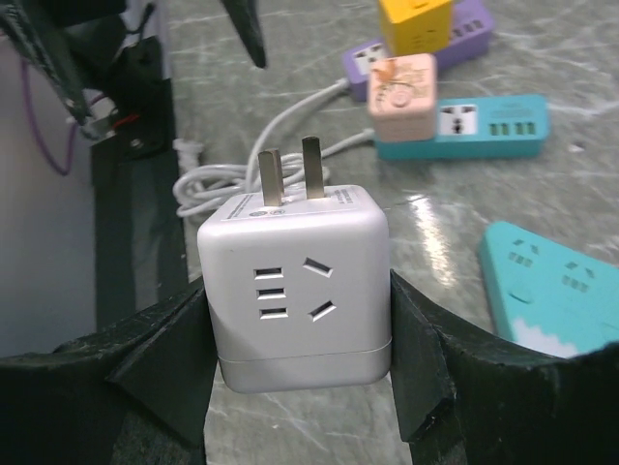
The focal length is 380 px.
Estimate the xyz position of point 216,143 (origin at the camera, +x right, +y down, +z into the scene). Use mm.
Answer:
(-125, -107, 471)

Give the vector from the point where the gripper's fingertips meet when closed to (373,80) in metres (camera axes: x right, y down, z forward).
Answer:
(0.055, -0.148, 0.181)

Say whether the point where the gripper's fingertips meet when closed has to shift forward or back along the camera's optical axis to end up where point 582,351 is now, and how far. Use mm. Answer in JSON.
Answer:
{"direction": "forward", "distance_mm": 120}

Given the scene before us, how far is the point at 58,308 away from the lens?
0.452 m

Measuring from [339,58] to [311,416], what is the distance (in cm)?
39.8

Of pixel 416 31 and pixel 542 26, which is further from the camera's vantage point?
pixel 542 26

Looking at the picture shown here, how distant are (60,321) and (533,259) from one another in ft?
1.660

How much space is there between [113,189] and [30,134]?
210 millimetres

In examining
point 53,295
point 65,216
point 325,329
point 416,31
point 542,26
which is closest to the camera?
point 325,329

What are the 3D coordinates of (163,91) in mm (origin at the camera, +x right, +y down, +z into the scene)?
(-209, -189, 517)

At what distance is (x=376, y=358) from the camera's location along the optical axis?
11.8 cm

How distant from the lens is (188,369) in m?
0.106

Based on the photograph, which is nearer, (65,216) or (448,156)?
(448,156)

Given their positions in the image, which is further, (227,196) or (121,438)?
(227,196)

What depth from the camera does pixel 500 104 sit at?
35.9 cm

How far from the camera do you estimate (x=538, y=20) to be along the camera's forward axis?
41.0cm

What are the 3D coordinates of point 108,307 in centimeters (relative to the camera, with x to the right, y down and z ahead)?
(-23.7, 8.8, 43.0)

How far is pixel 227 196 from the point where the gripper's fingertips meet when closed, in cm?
28.9

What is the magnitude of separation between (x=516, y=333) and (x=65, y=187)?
0.562 meters

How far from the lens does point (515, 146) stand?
35.3 cm

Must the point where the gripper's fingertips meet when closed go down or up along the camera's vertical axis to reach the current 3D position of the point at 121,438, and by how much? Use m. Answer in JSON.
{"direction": "down", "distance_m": 0.022}

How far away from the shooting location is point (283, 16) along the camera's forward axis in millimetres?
511

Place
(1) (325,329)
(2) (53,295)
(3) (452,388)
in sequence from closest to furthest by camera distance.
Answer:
(3) (452,388) → (1) (325,329) → (2) (53,295)

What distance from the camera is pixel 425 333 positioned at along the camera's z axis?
87 mm

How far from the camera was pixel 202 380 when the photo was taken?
118mm

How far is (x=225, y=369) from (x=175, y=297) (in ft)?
0.094

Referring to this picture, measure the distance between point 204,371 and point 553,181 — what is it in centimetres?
35.9
